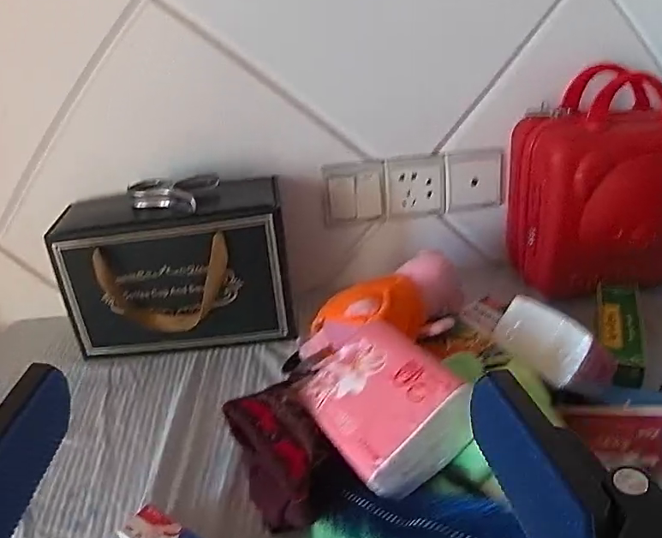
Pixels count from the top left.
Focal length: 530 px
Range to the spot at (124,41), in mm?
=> The camera is 553 millimetres from the spot at (124,41).
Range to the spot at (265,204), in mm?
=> The camera is 564 millimetres from the spot at (265,204).
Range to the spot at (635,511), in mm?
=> The camera is 67 millimetres from the spot at (635,511).
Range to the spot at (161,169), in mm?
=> The camera is 635 millimetres from the spot at (161,169).
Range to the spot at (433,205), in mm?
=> The camera is 699 millimetres from the spot at (433,205).
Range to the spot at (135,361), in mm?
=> The camera is 621 millimetres from the spot at (135,361).
